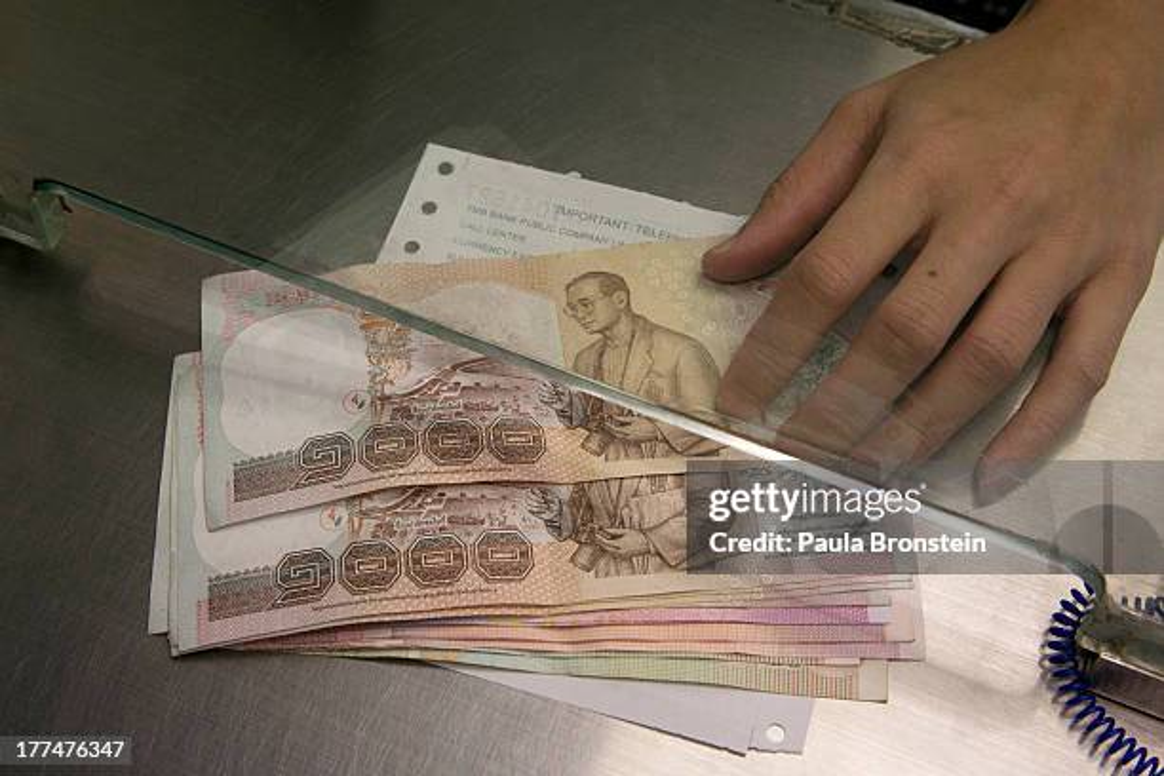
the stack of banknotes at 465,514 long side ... 17.2 cm.
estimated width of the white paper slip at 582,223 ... 14.4 cm.
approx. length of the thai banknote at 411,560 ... 15.8 cm.
